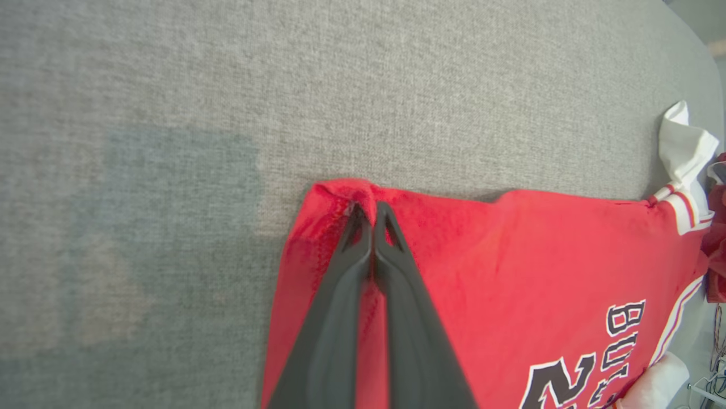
What's the camera's distance to point (490, 32)?
12.9 cm
Please tell me the depth of point (478, 59) as seen from the camera.
12.6 cm
camera to point (277, 41) distance pls
8.8 cm
Point (494, 284) or point (303, 283): which one is farther away from the camera?
point (494, 284)
Which would the camera see as farther away: point (124, 219) or point (541, 114)?
point (541, 114)
